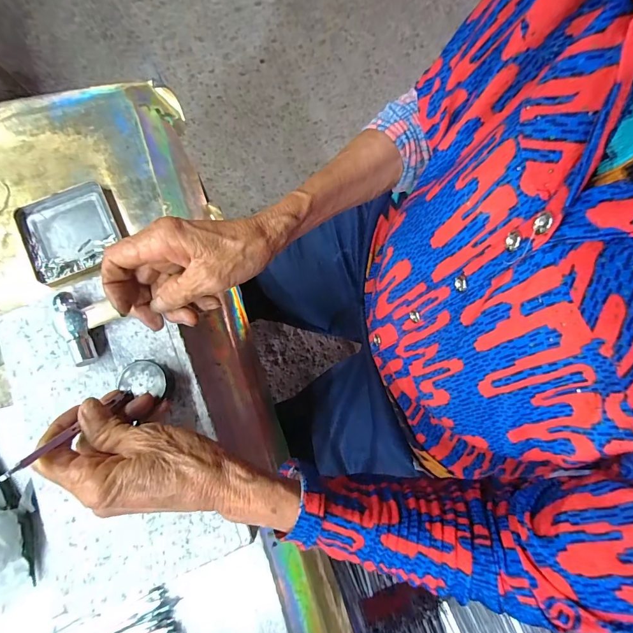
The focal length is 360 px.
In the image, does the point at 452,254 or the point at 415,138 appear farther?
the point at 415,138

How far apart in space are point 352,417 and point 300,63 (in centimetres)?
114.7

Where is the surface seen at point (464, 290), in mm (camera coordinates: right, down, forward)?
(99, -17, 249)

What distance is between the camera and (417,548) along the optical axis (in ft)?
0.741

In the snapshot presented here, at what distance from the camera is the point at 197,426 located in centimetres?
28.4

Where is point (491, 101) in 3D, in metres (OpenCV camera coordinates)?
(0.109, -0.135, 0.234)

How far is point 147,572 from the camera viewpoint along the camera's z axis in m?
0.258

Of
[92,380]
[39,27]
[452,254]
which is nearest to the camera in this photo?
[452,254]

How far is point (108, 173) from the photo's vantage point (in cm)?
41.9

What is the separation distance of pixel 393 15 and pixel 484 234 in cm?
130.9

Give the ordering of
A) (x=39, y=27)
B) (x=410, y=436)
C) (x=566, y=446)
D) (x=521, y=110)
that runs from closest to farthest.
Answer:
1. (x=521, y=110)
2. (x=566, y=446)
3. (x=410, y=436)
4. (x=39, y=27)

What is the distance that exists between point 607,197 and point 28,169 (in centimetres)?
54.3

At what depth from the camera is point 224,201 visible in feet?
3.326

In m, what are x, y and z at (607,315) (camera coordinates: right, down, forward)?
(0.128, 0.000, 0.165)

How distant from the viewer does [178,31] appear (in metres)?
1.173

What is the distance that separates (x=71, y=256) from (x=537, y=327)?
441mm

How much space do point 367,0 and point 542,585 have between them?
152.3 cm

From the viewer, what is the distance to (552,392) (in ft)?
0.691

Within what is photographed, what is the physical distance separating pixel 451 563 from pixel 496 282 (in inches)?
6.87

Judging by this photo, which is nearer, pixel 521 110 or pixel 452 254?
pixel 521 110

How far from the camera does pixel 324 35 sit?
1.159 m

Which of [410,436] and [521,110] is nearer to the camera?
[521,110]

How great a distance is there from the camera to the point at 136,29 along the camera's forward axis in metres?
1.196
